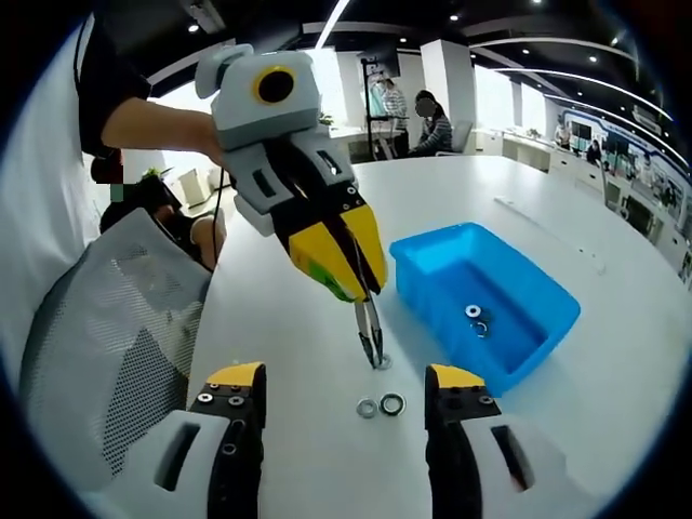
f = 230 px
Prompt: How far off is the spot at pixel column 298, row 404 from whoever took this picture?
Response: 14.9 centimetres

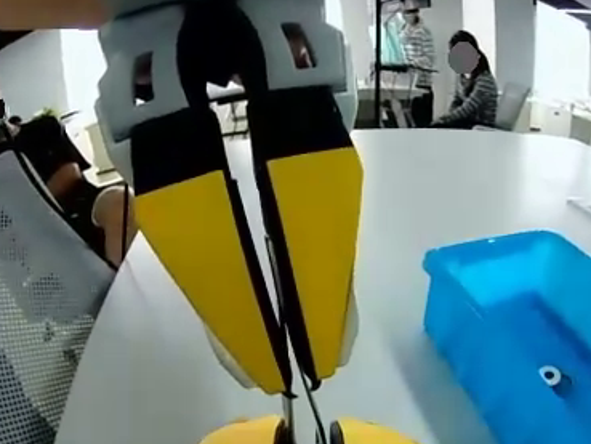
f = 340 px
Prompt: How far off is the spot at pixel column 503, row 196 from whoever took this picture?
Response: 38.3 centimetres

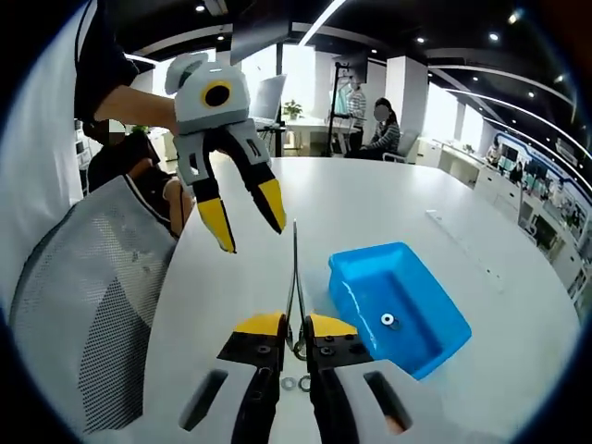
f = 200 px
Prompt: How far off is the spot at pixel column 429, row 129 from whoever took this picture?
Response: 344.3 centimetres

